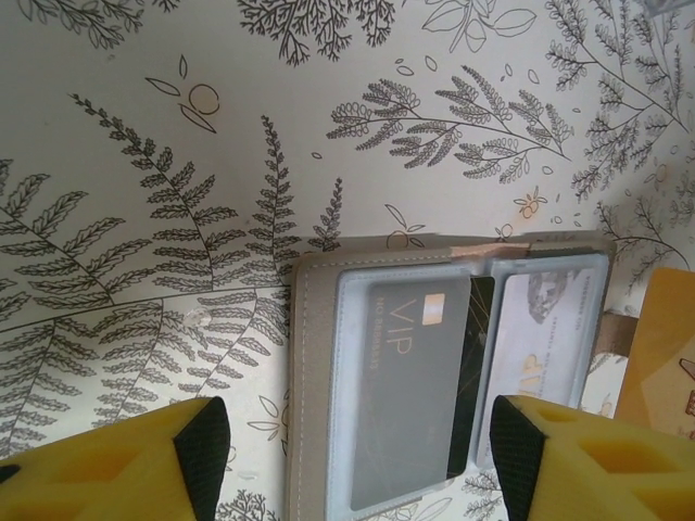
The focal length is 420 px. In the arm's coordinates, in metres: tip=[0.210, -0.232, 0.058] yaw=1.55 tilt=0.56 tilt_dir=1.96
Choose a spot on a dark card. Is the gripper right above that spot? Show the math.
Dark card: at (411, 380)
Spot straight below the gripper: (288, 344)
Gap right in the picture ≈ 0.042 m
Gap up in the picture ≈ -0.021 m
Picture right, in the arm's axes = (cos(yaw), sin(yaw)) = (cos(1.55), sin(1.55)) = (0.021, 1.000)
Picture up, in the arm's axes = (-sin(yaw), cos(yaw)) = (-1.000, 0.021)
Move = gap right * picture right + gap up * picture up = 0.042 * (0.021, 1.000) + (-0.021) * (-1.000, 0.021) = (0.022, 0.042) m
Goal = tip + move = (0.210, -0.232) + (0.022, 0.042) = (0.232, -0.190) m
Length of the move = sqrt(0.022^2 + 0.042^2) = 0.047 m
Lined up (within 0.02 m)? 0.047 >= 0.02, so no
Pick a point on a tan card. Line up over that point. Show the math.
Tan card: at (665, 358)
Spot straight below the gripper: (288, 344)
Gap right in the picture ≈ 0.149 m
Gap up in the picture ≈ -0.027 m
Picture right, in the arm's axes = (cos(yaw), sin(yaw)) = (cos(1.55), sin(1.55)) = (0.021, 1.000)
Picture up, in the arm's axes = (-sin(yaw), cos(yaw)) = (-1.000, 0.021)
Move = gap right * picture right + gap up * picture up = 0.149 * (0.021, 1.000) + (-0.027) * (-1.000, 0.021) = (0.030, 0.148) m
Goal = tip + move = (0.210, -0.232) + (0.030, 0.148) = (0.240, -0.084) m
Length of the move = sqrt(0.030^2 + 0.148^2) = 0.151 m
Lined up already (within 0.02 m)? 0.151 >= 0.02, so no
